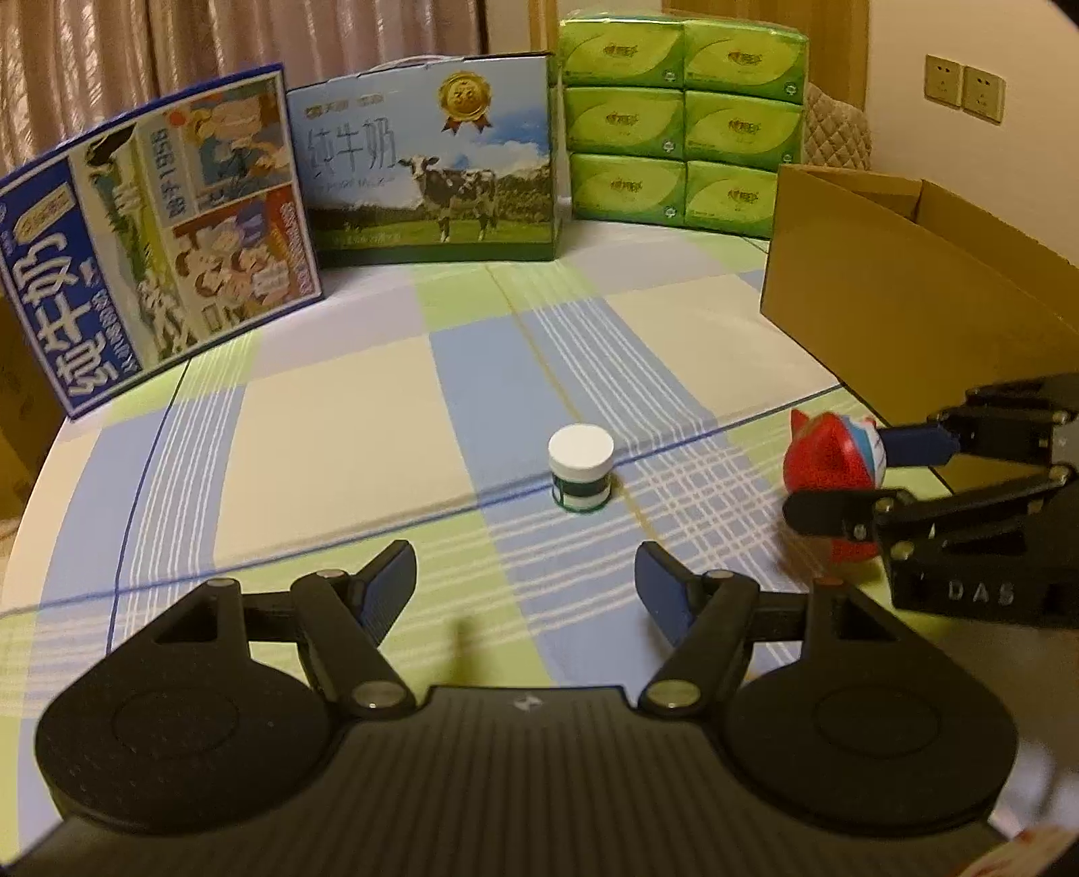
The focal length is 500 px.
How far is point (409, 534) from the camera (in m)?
0.236
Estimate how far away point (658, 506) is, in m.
0.241
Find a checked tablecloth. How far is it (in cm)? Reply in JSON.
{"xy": [351, 432], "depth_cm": 29.3}
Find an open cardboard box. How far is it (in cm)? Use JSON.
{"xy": [877, 284], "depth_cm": 24.8}
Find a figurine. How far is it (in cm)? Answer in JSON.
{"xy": [826, 465], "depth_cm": 16.6}
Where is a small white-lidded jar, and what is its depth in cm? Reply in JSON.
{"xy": [579, 472], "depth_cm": 22.7}
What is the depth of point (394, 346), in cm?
36.3
